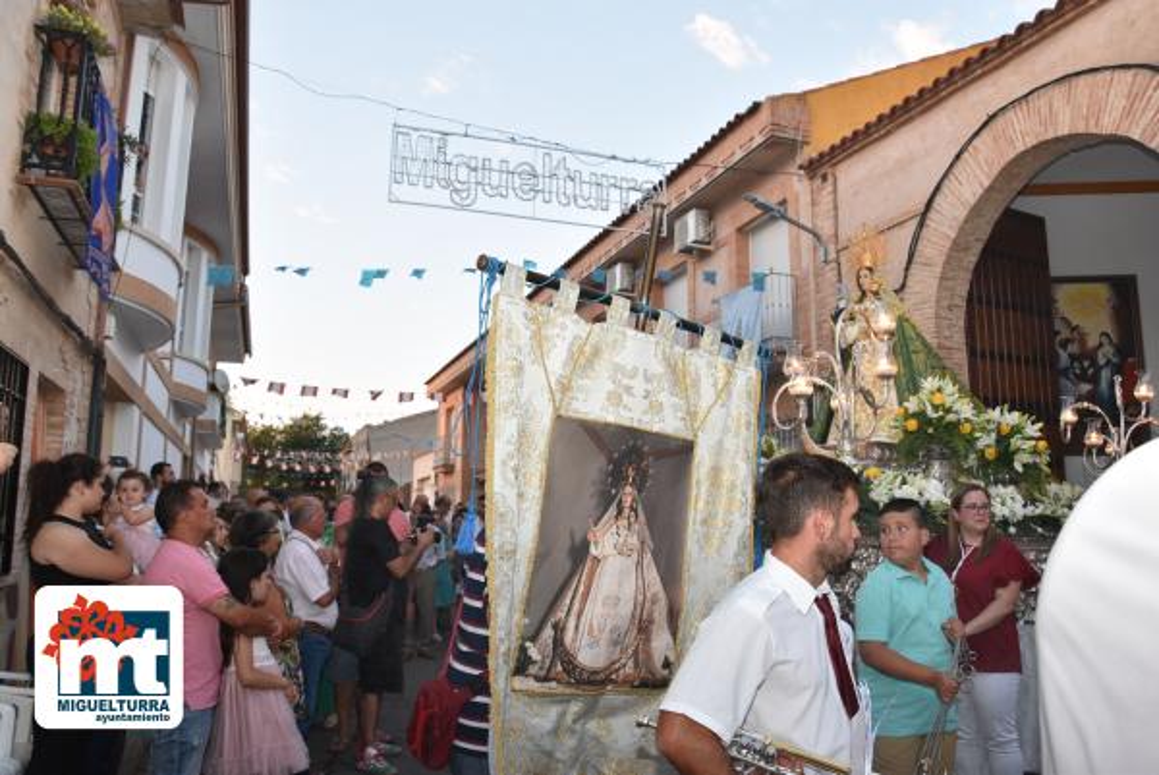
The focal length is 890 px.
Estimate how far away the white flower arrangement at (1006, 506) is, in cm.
539.8
